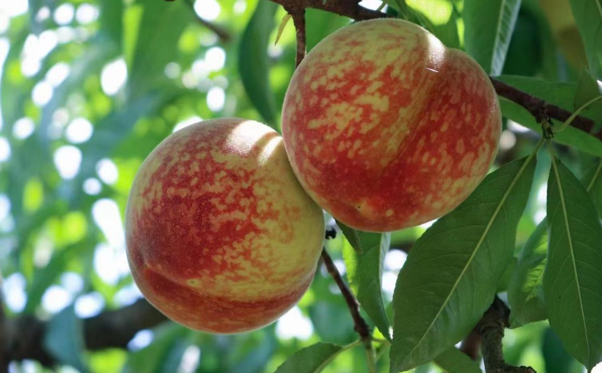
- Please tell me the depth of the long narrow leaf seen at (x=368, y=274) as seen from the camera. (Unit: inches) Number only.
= 16.5
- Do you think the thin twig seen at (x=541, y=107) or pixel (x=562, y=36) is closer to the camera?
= thin twig seen at (x=541, y=107)
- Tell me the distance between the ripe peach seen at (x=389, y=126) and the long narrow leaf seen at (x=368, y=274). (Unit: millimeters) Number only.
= 81
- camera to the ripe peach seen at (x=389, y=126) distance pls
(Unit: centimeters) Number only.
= 35.6
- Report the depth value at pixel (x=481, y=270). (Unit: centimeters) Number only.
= 40.1
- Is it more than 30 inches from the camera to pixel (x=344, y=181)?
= No.
